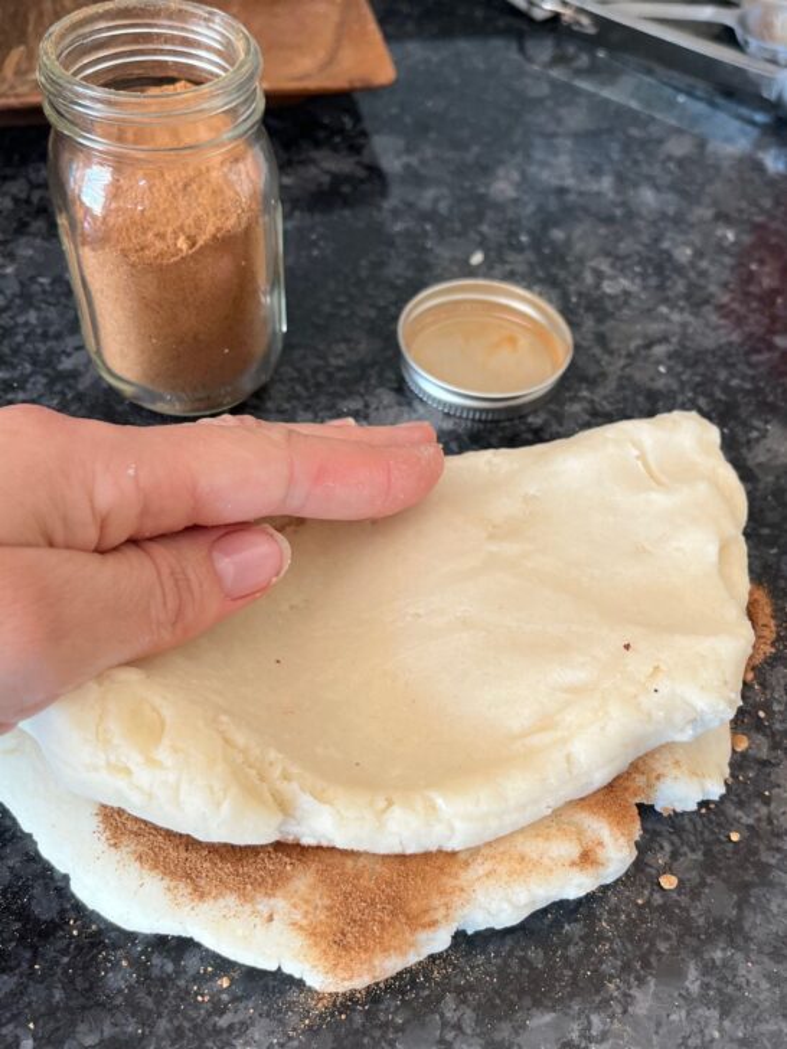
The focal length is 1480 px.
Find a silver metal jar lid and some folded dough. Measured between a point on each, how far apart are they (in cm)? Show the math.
Silver metal jar lid: pixel (483, 347), depth ≈ 59.9 cm
Folded dough: pixel (444, 654), depth ≈ 44.5 cm
Gap across the image ≈ 11.3 cm
Depth gap = 59.9 - 44.5 = 15.4 cm
Distance = √(gap across the image² + depth gap²) = √(11.3² + 15.4²) = 19.1 cm
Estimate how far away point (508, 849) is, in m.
0.443
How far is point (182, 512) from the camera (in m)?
0.421
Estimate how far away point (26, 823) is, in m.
0.448
